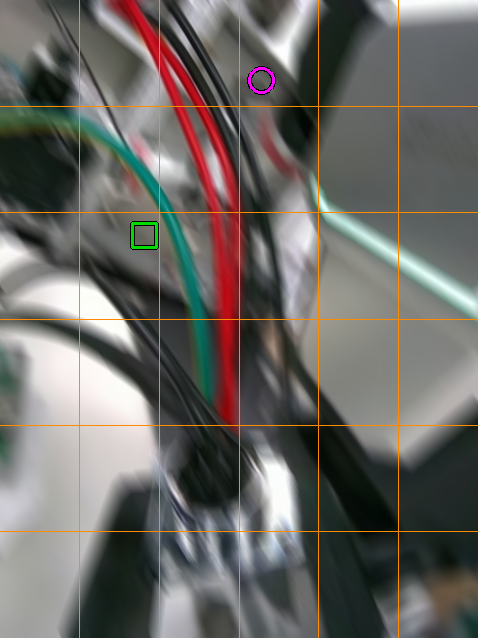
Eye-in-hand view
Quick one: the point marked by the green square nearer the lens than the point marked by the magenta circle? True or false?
True.

